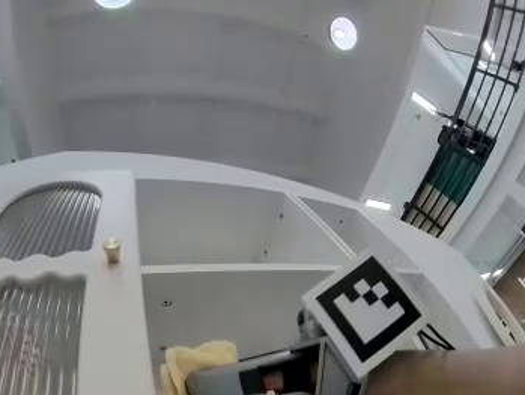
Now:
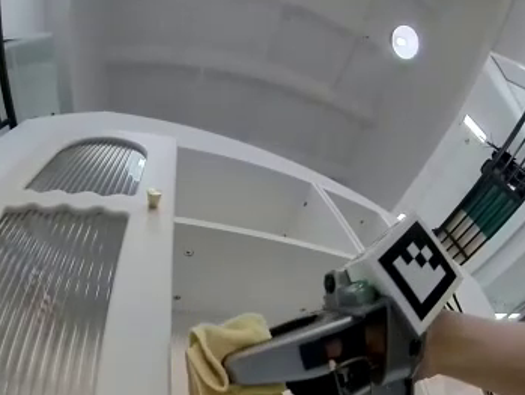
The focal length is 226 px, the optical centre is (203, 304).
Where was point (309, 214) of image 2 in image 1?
[287, 226]
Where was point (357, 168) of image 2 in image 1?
[318, 165]
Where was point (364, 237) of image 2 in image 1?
[349, 239]
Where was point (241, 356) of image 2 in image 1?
moved
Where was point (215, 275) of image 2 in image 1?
[200, 317]
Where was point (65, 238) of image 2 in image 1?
[14, 319]
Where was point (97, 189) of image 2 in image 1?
[46, 246]
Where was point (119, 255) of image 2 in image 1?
[78, 334]
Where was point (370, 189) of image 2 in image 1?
[335, 183]
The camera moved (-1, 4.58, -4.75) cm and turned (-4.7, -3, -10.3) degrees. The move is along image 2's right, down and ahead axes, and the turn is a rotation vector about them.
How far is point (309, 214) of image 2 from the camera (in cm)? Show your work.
In image 1: (287, 226)
Lens distortion: too large to triangulate
Estimated depth ≈ 59.1 cm
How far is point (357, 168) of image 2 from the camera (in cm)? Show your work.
In image 1: (318, 165)
Lens distortion: too large to triangulate
Estimated depth ≈ 338.2 cm
